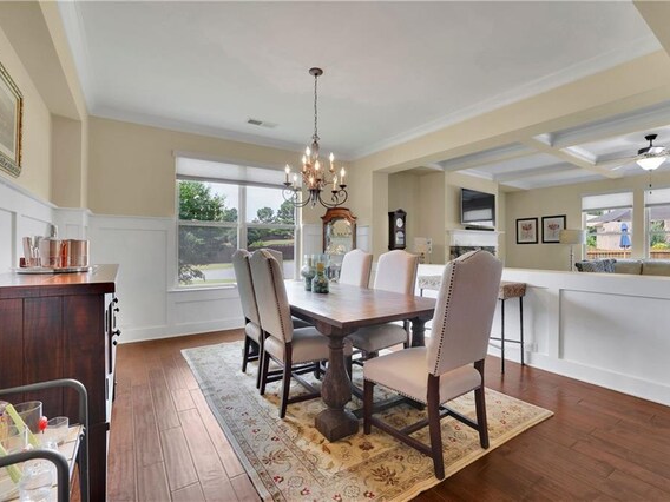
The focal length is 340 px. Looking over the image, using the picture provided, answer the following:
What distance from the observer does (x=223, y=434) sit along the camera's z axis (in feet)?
6.92

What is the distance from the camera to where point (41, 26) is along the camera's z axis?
1960 mm

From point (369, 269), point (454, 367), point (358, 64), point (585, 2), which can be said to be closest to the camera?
point (454, 367)

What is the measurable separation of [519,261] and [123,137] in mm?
7978

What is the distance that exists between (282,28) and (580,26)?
6.69ft

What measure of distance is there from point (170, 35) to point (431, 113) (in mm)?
2575

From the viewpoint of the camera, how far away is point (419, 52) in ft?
8.61

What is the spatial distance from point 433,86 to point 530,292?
7.17ft

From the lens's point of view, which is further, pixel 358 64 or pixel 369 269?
pixel 369 269

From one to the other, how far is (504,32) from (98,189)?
13.9 feet

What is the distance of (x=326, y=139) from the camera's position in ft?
15.9

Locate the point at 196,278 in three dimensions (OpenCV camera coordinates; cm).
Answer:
(-181, 36, 459)

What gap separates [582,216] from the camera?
679cm

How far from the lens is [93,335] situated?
1.38 metres

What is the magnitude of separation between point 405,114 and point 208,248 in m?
3.01

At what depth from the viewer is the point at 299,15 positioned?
2.27 m

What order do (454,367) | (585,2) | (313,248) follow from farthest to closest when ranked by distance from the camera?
(313,248), (585,2), (454,367)

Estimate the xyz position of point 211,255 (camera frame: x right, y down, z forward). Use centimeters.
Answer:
(-164, 5, 468)

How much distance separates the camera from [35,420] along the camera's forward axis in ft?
3.48

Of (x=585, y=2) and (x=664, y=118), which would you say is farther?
(x=664, y=118)

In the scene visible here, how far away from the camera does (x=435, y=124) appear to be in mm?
3987

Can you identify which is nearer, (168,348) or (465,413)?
(465,413)

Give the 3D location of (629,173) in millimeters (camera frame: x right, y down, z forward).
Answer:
(5333, -1401, 5960)
